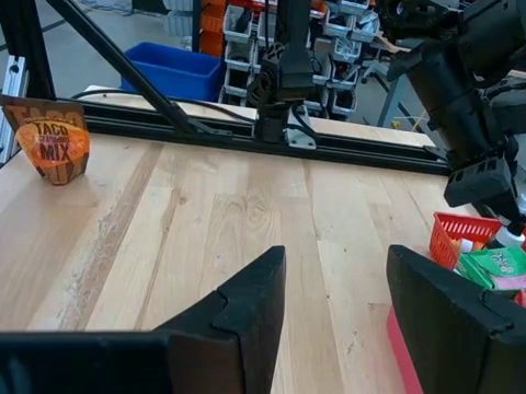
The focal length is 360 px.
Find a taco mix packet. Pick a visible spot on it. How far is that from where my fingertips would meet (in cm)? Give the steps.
Where the fingertips would meet: at (335, 259), depth ≈ 10.9 cm
Taco mix packet: at (53, 142), depth ≈ 42.7 cm
Ahead = object depth − fingertip depth = 42.7 − 10.9 = 31.8 cm
Right of the fingertips ≈ -31.0 cm
Down from the fingertips ≈ -8.6 cm
Straight-line distance = √(ahead² + right² + down²) = √(31.8² + (-31.0)² + (-8.6)²) = 45.2 cm
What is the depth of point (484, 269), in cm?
30.4
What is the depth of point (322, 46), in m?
2.042
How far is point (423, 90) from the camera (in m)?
0.355
